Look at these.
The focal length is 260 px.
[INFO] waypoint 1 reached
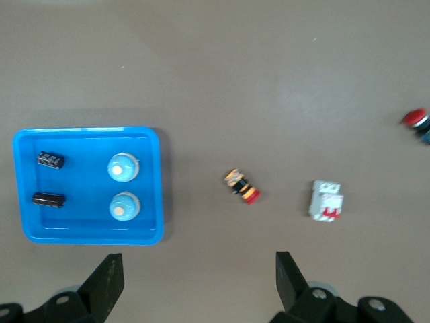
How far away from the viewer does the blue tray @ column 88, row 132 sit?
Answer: 55.1 centimetres
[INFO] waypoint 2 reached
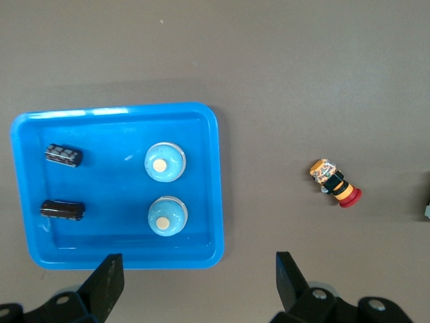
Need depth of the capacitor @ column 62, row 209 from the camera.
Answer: 42.4 centimetres
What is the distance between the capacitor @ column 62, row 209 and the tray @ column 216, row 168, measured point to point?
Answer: 26.4 centimetres
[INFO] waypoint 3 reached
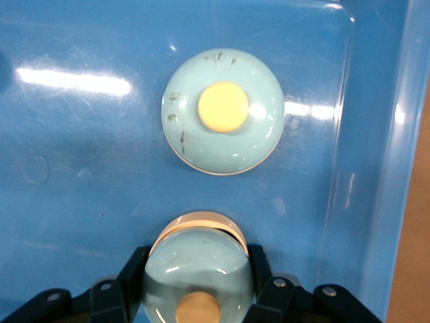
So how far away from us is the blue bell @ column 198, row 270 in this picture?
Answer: 12.0 centimetres
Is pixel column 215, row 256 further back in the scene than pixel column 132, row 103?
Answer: Nope
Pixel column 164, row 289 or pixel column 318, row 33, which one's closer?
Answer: Pixel column 164, row 289
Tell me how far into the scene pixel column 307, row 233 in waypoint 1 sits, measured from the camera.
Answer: 57.8 centimetres
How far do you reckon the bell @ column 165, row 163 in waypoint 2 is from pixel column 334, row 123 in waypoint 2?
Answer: 26.6 centimetres
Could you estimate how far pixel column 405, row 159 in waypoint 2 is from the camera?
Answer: 40.2 centimetres
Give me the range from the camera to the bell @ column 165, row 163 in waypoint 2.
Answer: 38.5 centimetres
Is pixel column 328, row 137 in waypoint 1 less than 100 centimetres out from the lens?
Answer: Yep
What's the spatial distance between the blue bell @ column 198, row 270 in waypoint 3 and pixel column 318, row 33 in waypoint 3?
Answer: 13.7 centimetres
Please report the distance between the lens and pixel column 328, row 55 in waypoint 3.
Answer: 14.1 centimetres
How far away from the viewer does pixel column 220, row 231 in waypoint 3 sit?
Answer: 14.0 centimetres
